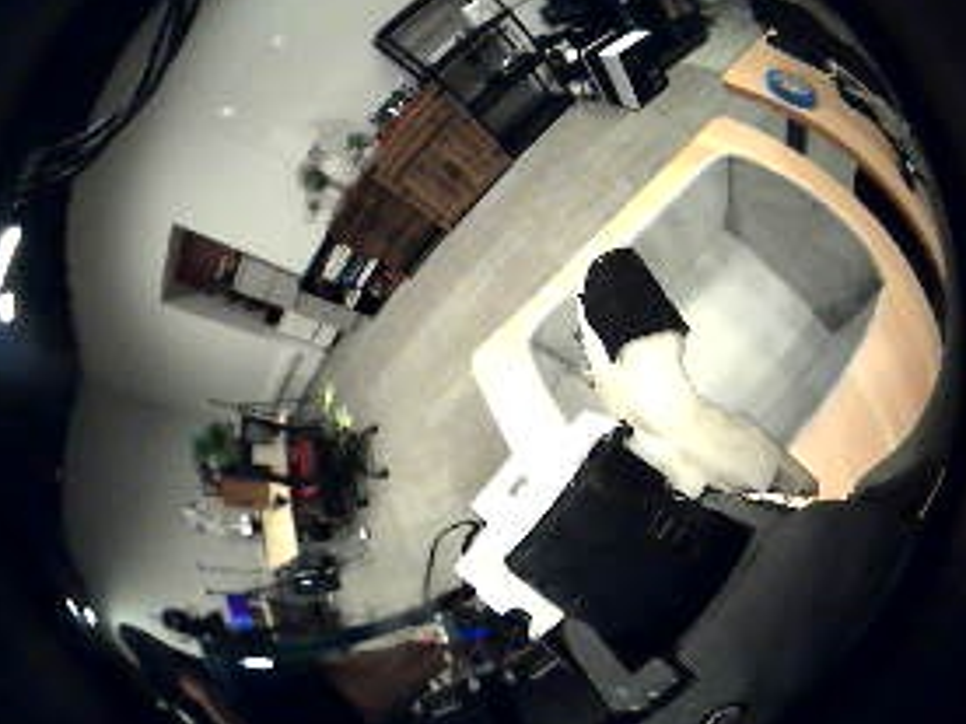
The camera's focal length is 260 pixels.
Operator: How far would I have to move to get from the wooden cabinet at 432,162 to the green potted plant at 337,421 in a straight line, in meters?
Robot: 2.525
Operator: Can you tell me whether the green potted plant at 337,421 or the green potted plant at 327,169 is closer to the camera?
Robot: green potted plant at 327,169
